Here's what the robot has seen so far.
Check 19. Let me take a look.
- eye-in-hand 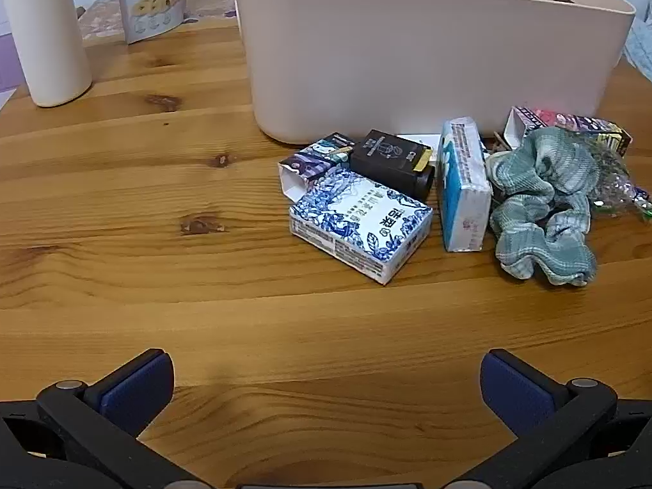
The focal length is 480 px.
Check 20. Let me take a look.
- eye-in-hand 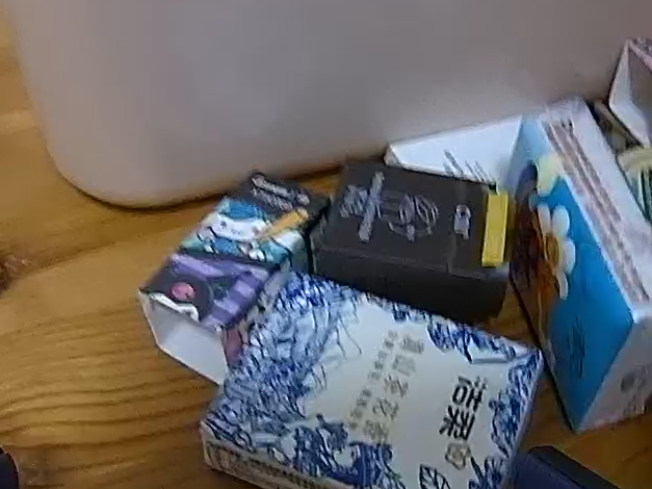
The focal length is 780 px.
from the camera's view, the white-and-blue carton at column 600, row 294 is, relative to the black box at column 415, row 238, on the right.
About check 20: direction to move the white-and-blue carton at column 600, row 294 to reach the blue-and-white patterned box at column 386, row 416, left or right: left
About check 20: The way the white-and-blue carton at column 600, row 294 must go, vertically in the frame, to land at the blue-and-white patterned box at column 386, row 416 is down.
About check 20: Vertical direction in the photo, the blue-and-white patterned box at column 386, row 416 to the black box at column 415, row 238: up.
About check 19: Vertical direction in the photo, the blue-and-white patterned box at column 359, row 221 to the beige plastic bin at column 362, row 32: up.
